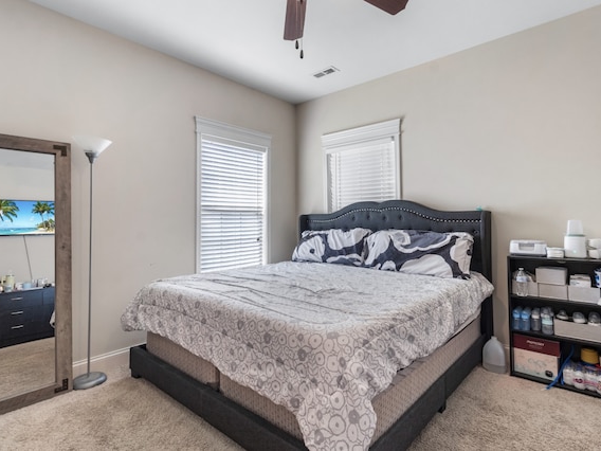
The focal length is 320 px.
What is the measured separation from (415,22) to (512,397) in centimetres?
296

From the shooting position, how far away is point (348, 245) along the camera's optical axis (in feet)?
11.1

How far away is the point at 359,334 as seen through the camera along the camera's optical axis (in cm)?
137

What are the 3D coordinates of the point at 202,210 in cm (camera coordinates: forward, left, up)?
(350, 108, 17)

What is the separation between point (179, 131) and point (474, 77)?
295cm

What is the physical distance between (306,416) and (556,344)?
2.27 m

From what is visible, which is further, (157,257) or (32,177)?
(157,257)

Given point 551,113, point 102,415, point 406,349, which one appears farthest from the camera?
point 551,113

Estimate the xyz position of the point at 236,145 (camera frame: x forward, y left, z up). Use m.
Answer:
(3.80, 0.77, 0.95)

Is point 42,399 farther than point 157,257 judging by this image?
No

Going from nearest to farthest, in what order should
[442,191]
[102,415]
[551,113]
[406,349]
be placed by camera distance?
[406,349] → [102,415] → [551,113] → [442,191]

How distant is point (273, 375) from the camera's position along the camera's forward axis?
1428 millimetres

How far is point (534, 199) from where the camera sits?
2.77 meters

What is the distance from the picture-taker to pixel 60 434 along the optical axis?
6.07 ft

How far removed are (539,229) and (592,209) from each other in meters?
0.37

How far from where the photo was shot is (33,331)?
2347 millimetres

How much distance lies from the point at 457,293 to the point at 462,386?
2.45ft

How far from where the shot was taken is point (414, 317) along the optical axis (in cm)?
172

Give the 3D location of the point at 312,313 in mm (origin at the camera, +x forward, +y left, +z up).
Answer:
(1605, -60, -444)

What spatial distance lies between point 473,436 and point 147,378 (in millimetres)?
2186

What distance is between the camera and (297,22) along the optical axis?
207cm

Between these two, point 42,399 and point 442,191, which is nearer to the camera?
point 42,399

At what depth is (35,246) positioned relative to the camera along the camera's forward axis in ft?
7.67
